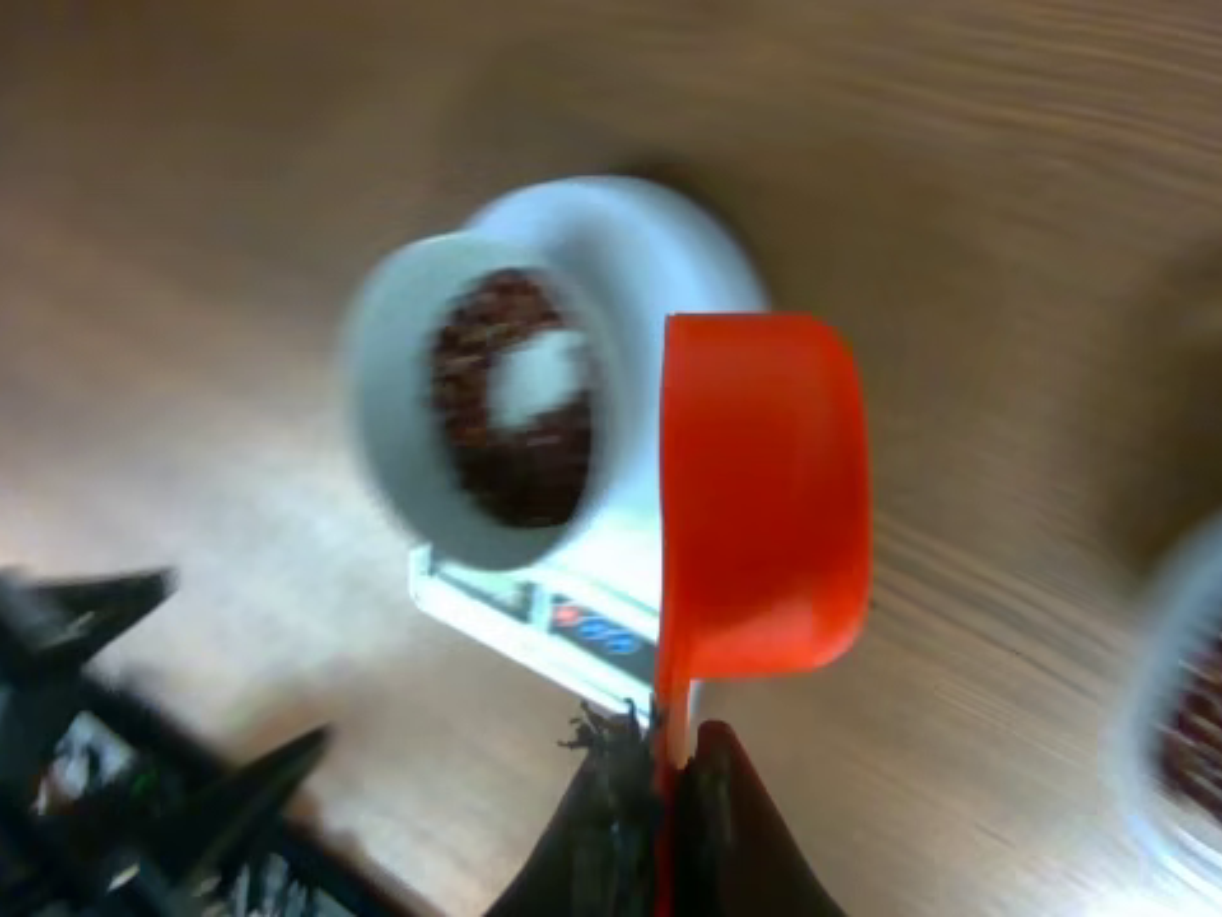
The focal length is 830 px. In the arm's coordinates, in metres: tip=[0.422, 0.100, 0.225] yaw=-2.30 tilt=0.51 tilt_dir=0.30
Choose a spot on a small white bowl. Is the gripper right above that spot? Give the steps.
Small white bowl: at (431, 271)
Spot straight below the gripper: (960, 452)
Error right in the picture ≈ -0.183 m
Error up in the picture ≈ 0.066 m
Picture right, in the arm's axes = (cos(yaw), sin(yaw)) = (cos(-2.30), sin(-2.30)) = (-0.666, -0.746)
Picture up, in the arm's axes = (-sin(yaw), cos(yaw)) = (0.746, -0.666)
Move = error right · picture right + error up · picture up = -0.183 · (-0.666, -0.746) + 0.066 · (0.746, -0.666) = (0.171, 0.093) m
New position = tip + move = (0.422, 0.100) + (0.171, 0.093) = (0.593, 0.193) m
Length of the move = √(0.171² + 0.093²) = 0.195 m
Lined up (within 0.02 m)? 0.195 ≥ 0.02, so no
